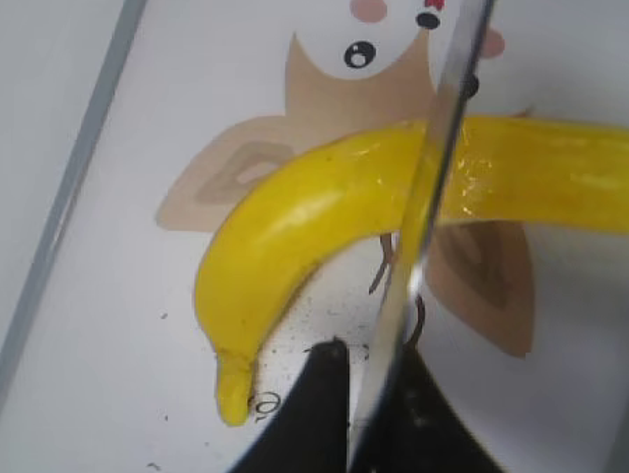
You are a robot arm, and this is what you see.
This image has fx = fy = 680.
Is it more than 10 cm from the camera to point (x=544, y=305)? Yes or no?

yes

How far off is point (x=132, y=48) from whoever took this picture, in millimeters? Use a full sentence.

The estimated depth of point (x=132, y=48) from the camera is 254 mm.

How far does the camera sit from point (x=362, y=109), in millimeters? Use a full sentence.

Point (x=362, y=109) lies at roughly 240 mm from the camera.

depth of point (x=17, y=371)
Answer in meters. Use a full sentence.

The estimated depth of point (x=17, y=371) from the camera is 0.263 m.

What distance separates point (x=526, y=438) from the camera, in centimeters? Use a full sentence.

Point (x=526, y=438) is at a depth of 23.3 cm.

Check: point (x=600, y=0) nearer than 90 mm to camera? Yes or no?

no

